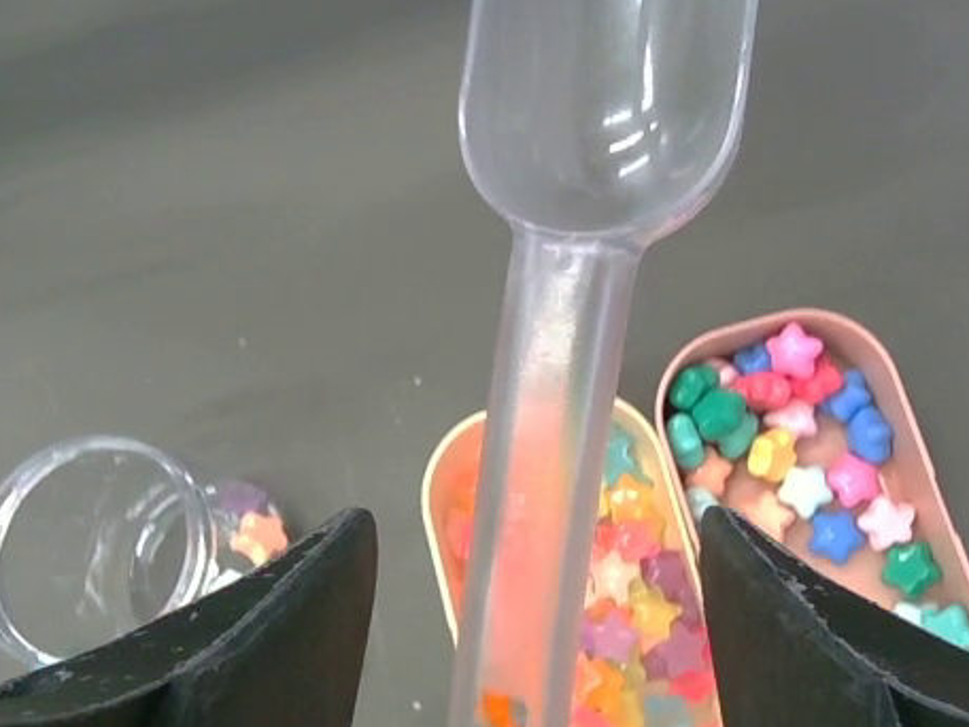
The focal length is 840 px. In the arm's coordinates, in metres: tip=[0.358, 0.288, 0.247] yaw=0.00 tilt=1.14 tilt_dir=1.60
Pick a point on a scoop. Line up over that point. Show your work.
Scoop: at (613, 18)
Going straight down, the gripper lands at: (537, 526)
Offset right in the picture ≈ 0.014 m
Offset up in the picture ≈ 0.093 m
Picture right, in the arm's axes = (cos(yaw), sin(yaw)) = (cos(0.00), sin(0.00)) = (1.000, 0.000)
Picture up, in the arm's axes = (-sin(yaw), cos(yaw)) = (0.000, 1.000)
Move = offset right × picture right + offset up × picture up = 0.014 × (1.000, 0.000) + 0.093 × (0.000, 1.000) = (0.014, 0.093) m
New position = tip + move = (0.358, 0.288) + (0.014, 0.093) = (0.372, 0.381) m
Distance to move = √(0.014² + 0.093²) = 0.094 m
Already lined up (within 0.02 m)? 0.094 ≥ 0.02, so no
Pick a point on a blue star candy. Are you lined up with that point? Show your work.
Blue star candy: at (836, 538)
Going straight down, the gripper lands at: (537, 526)
Offset right in the picture ≈ 0.113 m
Offset up in the picture ≈ 0.021 m
Picture right, in the arm's axes = (cos(yaw), sin(yaw)) = (cos(0.00), sin(0.00)) = (1.000, 0.000)
Picture up, in the arm's axes = (-sin(yaw), cos(yaw)) = (0.000, 1.000)
Move = offset right × picture right + offset up × picture up = 0.113 × (1.000, 0.000) + 0.021 × (0.000, 1.000) = (0.113, 0.021) m
New position = tip + move = (0.358, 0.288) + (0.113, 0.021) = (0.471, 0.309) m
Distance to move = √(0.113² + 0.021²) = 0.115 m
Lined up (within 0.02 m)? 0.115 ≥ 0.02, so no
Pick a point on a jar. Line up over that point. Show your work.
Jar: at (103, 534)
Going straight down, the gripper lands at: (537, 526)
Offset right in the picture ≈ -0.225 m
Offset up in the picture ≈ 0.027 m
Picture right, in the arm's axes = (cos(yaw), sin(yaw)) = (cos(0.00), sin(0.00)) = (1.000, 0.000)
Picture up, in the arm's axes = (-sin(yaw), cos(yaw)) = (0.000, 1.000)
Move = offset right × picture right + offset up × picture up = -0.225 × (1.000, 0.000) + 0.027 × (0.000, 1.000) = (-0.225, 0.027) m
New position = tip + move = (0.358, 0.288) + (-0.225, 0.027) = (0.133, 0.315) m
Distance to move = √((-0.225)² + 0.027²) = 0.227 m
Already lined up (within 0.02 m)? 0.227 ≥ 0.02, so no
